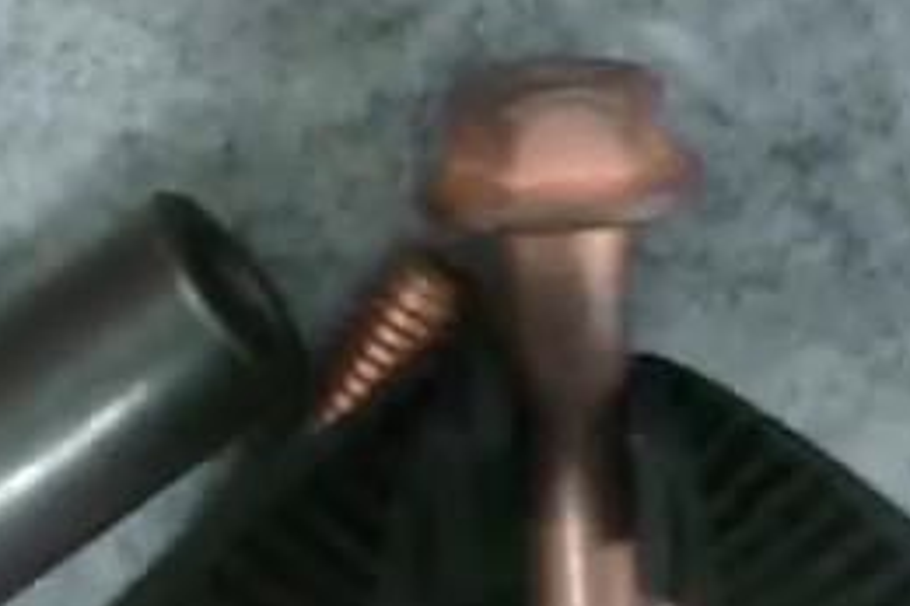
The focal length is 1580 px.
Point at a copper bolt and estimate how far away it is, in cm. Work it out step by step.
Location: (414, 303)
Endpoints: (316, 401), (447, 269)
Size in pixels = √((447 − 316)² + (401 − 269)²) = 186 px
Physical size ≈ 1.4 cm
Depth = focal length × physical size ÷ size in pixels = 1580 × 1.4 ÷ 186 = 11.9 cm
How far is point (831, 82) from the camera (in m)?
0.128
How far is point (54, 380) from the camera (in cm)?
11.0
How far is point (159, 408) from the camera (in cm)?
11.0
